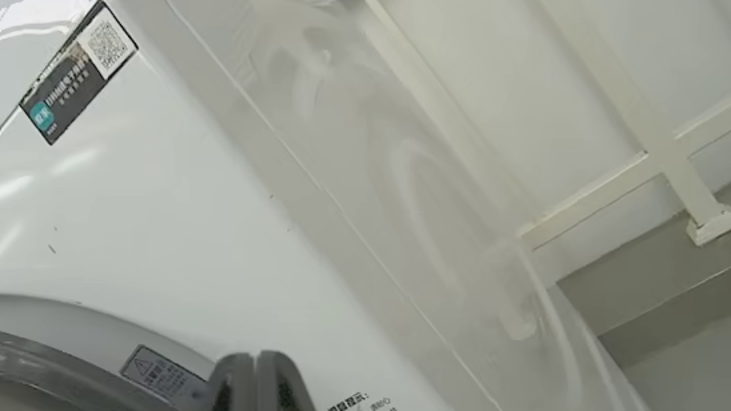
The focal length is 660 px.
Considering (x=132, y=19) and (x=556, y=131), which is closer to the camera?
(x=132, y=19)

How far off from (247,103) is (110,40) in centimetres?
7.1

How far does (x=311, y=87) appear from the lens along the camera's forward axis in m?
0.41

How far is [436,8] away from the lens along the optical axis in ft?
3.48

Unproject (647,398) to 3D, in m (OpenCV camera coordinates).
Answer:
(0.365, 0.255, 0.919)

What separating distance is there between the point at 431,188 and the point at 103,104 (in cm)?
27.5

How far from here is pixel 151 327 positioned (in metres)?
0.31

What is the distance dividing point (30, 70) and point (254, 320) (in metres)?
0.15

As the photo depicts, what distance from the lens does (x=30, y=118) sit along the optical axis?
0.28 meters

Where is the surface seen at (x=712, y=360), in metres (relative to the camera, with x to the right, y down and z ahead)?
(0.439, 0.202, 0.914)

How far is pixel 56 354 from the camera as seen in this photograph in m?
0.28

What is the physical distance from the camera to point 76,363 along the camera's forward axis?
0.904ft

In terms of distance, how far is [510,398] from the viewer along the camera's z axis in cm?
36.8

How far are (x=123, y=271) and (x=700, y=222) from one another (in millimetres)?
962

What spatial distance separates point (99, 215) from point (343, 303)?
4.82 inches

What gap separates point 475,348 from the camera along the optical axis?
37.3 cm

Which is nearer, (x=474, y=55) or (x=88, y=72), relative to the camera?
(x=88, y=72)

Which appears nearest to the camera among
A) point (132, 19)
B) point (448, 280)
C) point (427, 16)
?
point (132, 19)

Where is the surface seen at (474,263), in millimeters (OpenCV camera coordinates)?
(72, 40, 471)

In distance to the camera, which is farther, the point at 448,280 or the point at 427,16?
the point at 427,16

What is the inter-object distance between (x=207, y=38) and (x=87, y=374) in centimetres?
17.3

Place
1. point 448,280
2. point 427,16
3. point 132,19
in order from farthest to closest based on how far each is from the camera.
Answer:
point 427,16, point 448,280, point 132,19

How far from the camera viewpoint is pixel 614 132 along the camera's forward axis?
1.09m
